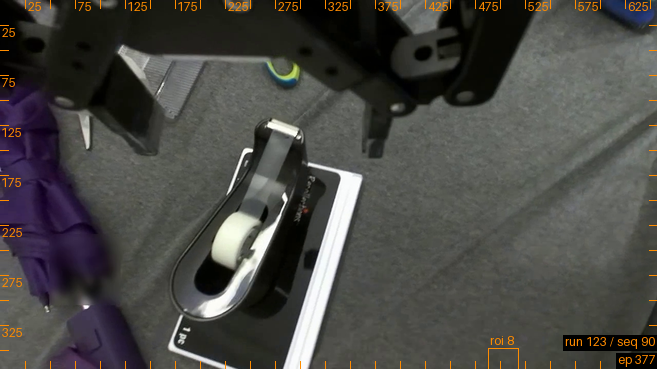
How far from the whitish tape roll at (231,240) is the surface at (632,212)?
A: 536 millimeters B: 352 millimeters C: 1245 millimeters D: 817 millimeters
B

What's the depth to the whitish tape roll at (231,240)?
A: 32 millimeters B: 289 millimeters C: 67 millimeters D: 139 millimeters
B

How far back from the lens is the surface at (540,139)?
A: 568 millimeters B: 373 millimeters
B

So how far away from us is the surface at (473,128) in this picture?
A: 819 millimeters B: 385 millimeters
B

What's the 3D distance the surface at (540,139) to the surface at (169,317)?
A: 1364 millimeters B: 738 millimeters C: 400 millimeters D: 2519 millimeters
C

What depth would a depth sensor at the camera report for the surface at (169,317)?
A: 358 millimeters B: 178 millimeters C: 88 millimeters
A

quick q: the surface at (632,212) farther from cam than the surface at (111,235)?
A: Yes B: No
B

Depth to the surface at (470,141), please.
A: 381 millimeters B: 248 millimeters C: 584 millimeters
A

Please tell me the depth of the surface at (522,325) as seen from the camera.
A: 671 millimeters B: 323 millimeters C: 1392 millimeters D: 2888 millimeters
B

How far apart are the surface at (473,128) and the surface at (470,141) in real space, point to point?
16 millimeters

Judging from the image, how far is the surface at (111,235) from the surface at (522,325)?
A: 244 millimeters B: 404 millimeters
B

